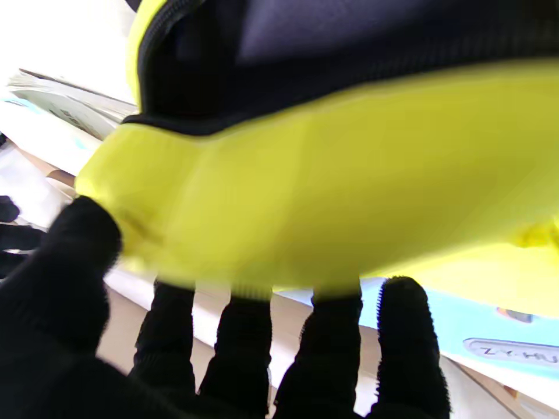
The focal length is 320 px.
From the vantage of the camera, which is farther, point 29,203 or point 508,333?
point 29,203

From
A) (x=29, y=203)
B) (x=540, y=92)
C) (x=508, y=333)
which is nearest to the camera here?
(x=540, y=92)

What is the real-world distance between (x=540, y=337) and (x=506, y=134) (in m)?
0.170

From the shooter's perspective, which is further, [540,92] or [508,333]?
[508,333]

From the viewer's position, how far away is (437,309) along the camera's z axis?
224mm

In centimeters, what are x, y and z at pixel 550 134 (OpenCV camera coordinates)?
(6.0, -1.7, 7.9)

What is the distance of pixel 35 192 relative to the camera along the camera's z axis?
0.822 m

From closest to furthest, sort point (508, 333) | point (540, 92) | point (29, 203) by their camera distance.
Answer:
1. point (540, 92)
2. point (508, 333)
3. point (29, 203)

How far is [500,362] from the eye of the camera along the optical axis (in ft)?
0.765

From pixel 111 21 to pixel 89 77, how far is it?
0.347 feet

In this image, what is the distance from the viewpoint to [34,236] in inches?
9.67

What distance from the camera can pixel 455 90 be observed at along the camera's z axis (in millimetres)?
84

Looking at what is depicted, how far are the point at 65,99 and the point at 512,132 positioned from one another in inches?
16.27

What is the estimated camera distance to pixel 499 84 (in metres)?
0.081

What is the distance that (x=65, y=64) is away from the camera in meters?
0.303

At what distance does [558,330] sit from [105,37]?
13.85 inches

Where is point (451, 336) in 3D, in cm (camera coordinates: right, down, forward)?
(12.0, 9.0, 23.9)

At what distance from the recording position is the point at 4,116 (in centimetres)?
61.8

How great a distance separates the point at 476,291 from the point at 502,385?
0.518 metres

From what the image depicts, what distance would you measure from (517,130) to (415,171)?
0.074ft

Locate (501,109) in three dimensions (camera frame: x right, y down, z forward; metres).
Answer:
(0.051, -0.023, 0.081)

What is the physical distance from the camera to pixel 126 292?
0.681 meters

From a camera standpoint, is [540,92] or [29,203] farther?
[29,203]
